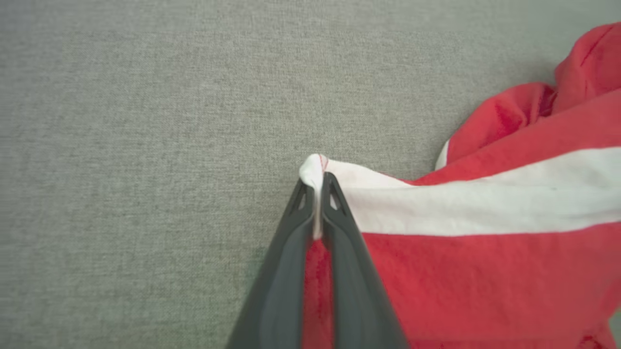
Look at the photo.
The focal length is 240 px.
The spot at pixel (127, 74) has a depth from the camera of 5 in.
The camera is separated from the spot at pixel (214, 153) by 5 in.
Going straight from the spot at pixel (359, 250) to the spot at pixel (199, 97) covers 4 in.
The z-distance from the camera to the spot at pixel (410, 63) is 6 in.
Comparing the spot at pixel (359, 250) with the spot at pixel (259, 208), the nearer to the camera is the spot at pixel (359, 250).
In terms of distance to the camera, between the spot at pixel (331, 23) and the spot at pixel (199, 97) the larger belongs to the spot at pixel (331, 23).
